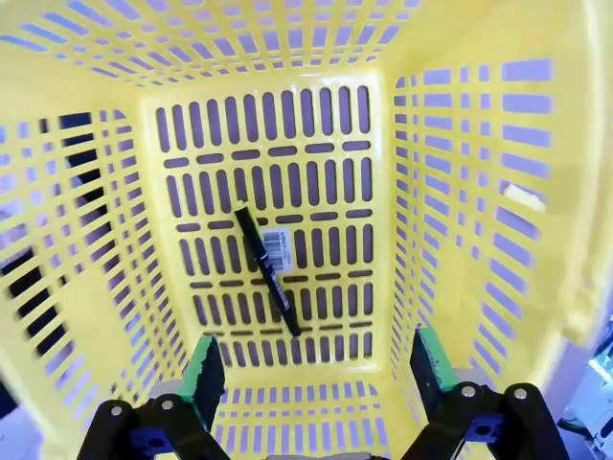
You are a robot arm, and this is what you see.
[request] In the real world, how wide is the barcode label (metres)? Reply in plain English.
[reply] The barcode label is approximately 0.019 m in width.
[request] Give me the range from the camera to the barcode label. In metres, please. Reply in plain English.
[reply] Along the camera's viewing axis, the barcode label is 0.277 m out.
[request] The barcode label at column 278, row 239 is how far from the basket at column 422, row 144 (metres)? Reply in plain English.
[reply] Going straight from the basket at column 422, row 144 to the barcode label at column 278, row 239 covers 0.136 m.
